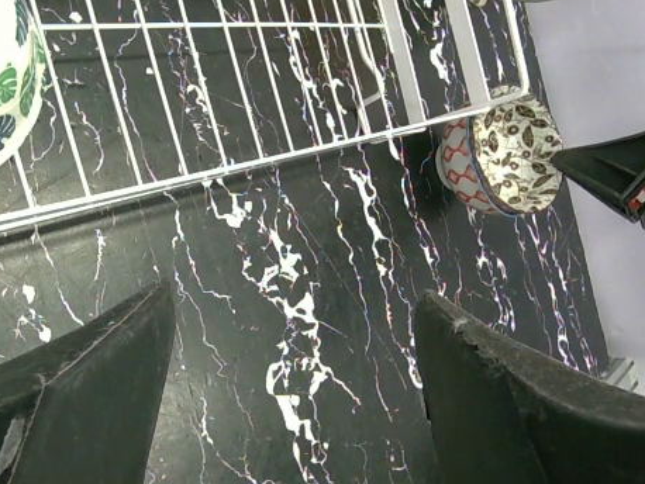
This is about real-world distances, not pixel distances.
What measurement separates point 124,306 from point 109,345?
0.080 feet

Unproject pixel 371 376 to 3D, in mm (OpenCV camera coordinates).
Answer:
(37, 102, 426)

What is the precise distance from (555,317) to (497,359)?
2.010 feet

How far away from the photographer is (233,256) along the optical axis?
0.351 meters

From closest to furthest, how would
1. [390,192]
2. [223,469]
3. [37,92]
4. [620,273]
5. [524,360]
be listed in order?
[524,360] → [37,92] → [223,469] → [390,192] → [620,273]

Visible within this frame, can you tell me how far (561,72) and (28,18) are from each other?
0.714 meters

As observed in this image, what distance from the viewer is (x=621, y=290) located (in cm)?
77.0

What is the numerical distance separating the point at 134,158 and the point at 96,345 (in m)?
0.231

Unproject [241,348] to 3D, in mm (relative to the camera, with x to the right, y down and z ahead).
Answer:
(-51, 66, 347)

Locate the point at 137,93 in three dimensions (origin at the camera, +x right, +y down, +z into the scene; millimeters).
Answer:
(-109, -87, 318)

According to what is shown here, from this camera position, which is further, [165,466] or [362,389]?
[362,389]

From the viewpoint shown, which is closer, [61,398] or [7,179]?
[61,398]

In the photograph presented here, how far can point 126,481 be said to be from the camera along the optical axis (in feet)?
0.360

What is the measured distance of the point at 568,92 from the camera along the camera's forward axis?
2.463 feet

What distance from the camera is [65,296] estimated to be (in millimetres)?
276

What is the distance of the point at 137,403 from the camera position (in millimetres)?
117

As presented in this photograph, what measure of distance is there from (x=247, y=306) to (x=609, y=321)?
2.077ft

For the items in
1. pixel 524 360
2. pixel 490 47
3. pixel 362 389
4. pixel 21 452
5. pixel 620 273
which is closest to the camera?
pixel 21 452

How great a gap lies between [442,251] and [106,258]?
31.5 centimetres

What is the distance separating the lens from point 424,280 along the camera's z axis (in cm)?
48.8

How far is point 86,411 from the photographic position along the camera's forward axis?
8.9 centimetres

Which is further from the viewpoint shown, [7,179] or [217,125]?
[217,125]

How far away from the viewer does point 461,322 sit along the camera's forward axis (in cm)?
11.4
